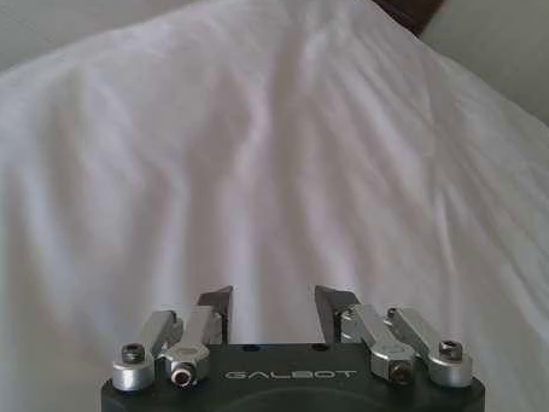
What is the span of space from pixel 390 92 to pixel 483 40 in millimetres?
2667

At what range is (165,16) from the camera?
2.093 ft

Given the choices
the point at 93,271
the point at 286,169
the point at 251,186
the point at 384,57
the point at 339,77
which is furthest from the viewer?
the point at 384,57

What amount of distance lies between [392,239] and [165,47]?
30.5 cm

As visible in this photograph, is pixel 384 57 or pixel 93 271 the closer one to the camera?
pixel 93 271

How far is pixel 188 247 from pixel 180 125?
13.0 cm

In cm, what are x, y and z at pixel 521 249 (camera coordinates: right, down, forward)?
(27.6, 4.8, 54.5)

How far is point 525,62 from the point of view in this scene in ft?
9.77

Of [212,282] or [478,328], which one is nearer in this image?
[212,282]

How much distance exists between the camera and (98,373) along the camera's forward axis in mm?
203

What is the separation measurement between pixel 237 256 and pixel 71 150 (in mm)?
125

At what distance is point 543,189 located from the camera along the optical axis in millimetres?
760

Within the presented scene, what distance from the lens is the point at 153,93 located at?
398 millimetres

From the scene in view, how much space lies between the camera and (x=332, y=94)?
24.28 inches

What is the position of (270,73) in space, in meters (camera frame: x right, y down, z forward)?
(-0.004, -0.155, 0.553)

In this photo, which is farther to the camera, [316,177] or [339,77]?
[339,77]

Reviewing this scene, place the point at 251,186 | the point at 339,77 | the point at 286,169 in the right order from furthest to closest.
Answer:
the point at 339,77 > the point at 286,169 > the point at 251,186

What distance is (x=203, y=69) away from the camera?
1.581 feet

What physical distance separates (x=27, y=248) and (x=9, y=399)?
7.6cm

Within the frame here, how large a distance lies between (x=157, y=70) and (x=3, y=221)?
0.25 m

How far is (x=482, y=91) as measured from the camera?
1.08m

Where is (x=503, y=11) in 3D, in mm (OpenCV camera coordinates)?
(1370, -1165, 2868)

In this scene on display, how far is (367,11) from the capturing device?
43.50 inches
